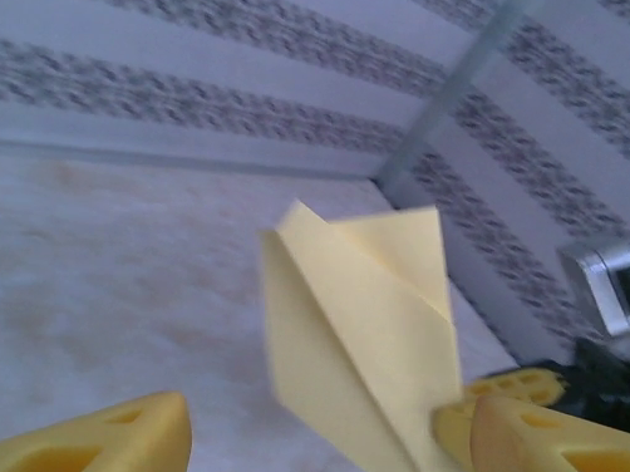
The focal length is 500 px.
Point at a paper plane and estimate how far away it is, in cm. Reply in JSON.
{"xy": [360, 334], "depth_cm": 24.5}
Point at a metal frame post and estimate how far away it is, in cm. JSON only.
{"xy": [473, 72], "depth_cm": 86.9}
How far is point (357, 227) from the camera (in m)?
0.243
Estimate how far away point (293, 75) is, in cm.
70.8
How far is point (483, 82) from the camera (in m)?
0.861
